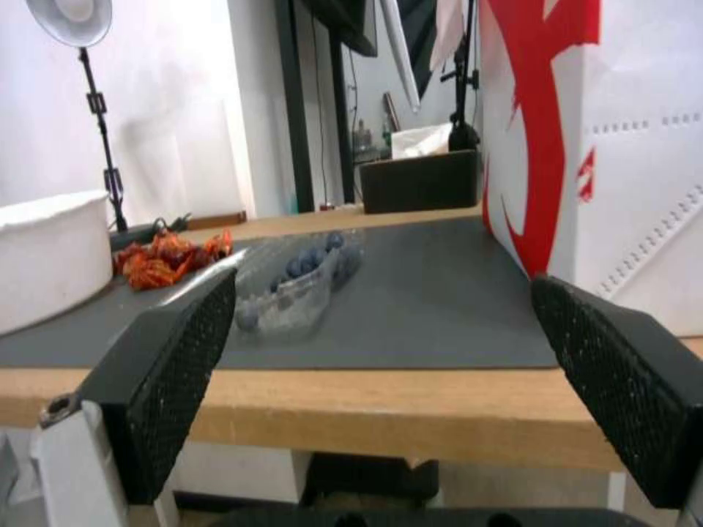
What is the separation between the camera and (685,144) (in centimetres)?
18.9

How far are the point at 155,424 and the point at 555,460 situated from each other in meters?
0.181

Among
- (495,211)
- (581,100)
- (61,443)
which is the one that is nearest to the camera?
(61,443)

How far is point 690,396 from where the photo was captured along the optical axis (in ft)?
0.221

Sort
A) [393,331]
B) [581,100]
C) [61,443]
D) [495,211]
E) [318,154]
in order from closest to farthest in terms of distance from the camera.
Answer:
[61,443] → [581,100] → [393,331] → [495,211] → [318,154]

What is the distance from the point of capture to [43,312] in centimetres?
40.0

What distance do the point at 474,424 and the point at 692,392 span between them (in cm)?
12.2

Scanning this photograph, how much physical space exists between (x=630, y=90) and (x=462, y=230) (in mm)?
330

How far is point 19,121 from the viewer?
1.021 m

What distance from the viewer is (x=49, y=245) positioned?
1.285 ft

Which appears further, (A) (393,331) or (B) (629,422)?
(A) (393,331)

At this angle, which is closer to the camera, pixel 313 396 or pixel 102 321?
pixel 313 396

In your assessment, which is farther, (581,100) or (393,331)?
(393,331)

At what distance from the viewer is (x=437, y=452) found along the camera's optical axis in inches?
7.52

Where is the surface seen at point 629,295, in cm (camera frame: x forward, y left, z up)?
(21.0, -16.7, -1.3)

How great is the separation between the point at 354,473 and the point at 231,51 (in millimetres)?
987

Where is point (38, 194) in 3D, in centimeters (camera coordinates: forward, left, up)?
(106.2, 94.5, 16.4)

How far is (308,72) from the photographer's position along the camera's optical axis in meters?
1.136

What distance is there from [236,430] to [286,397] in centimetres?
3.6

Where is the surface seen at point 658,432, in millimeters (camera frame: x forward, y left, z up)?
(72, -63, -25)

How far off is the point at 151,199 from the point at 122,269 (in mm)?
506

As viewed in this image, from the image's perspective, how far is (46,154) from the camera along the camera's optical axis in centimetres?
102.7

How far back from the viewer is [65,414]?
2.52 inches
